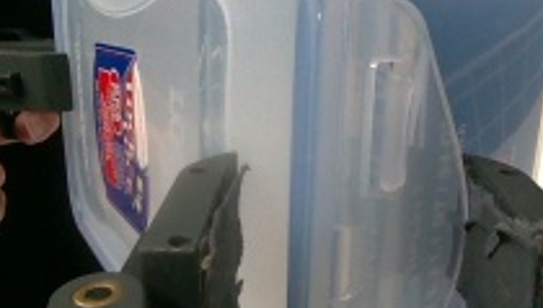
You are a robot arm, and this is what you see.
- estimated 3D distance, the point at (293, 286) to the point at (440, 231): 2.7 centimeters.
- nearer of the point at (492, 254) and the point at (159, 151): The point at (492, 254).
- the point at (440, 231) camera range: 9.4 centimeters.
